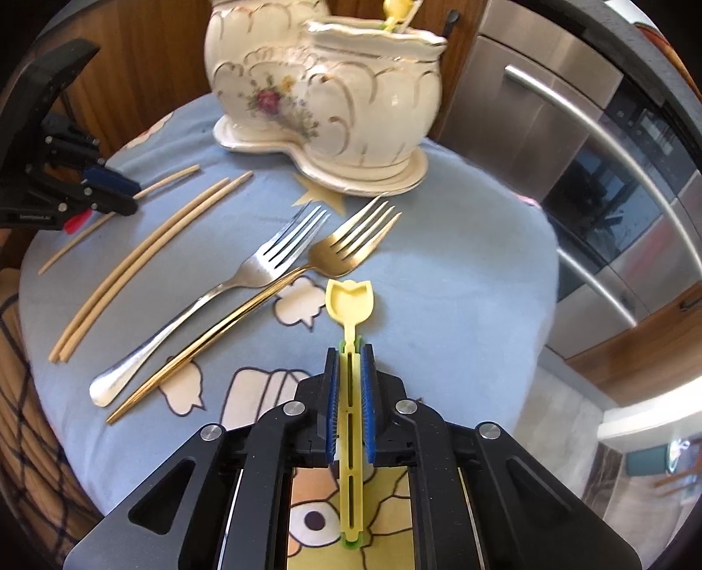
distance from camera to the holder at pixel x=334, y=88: 107 mm.
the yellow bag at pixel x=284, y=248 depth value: No yellow bag visible.
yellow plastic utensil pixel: x=350, y=303
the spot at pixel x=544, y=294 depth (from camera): 167 mm.
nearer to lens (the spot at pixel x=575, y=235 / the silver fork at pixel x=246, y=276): The silver fork at pixel x=246, y=276.
